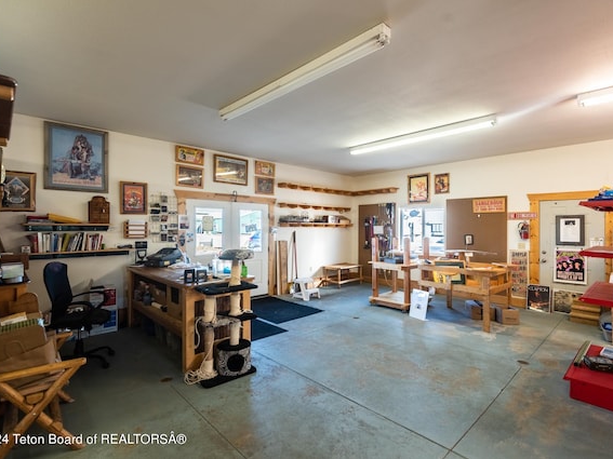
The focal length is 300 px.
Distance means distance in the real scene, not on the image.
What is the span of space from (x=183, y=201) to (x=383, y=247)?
15.9ft

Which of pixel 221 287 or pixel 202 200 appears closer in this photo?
pixel 221 287

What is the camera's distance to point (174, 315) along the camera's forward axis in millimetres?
3472

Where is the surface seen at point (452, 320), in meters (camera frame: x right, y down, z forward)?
(2.39, 1.48, 4.90)

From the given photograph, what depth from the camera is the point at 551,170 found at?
540 centimetres

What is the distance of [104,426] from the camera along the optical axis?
237cm

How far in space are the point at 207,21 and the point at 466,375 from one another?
389 centimetres

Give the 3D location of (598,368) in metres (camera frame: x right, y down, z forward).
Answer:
(2.70, 1.29, 2.74)

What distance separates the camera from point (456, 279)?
479 cm

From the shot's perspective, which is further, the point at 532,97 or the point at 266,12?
the point at 532,97

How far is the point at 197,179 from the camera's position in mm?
5596

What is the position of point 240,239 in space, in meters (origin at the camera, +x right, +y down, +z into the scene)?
(-1.33, 0.20, 6.20)

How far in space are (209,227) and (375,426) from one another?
445 centimetres

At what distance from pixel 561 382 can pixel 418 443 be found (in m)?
1.88

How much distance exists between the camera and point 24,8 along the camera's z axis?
2.08 metres

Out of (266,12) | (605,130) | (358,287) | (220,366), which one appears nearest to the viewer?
(266,12)

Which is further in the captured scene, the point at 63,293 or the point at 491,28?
the point at 63,293

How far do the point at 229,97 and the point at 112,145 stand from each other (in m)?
2.46

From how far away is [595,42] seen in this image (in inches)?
90.6

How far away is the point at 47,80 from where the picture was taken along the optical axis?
3.11 m

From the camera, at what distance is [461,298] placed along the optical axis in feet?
21.2

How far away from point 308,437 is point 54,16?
137 inches

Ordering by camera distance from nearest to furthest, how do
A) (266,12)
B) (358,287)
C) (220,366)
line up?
1. (266,12)
2. (220,366)
3. (358,287)
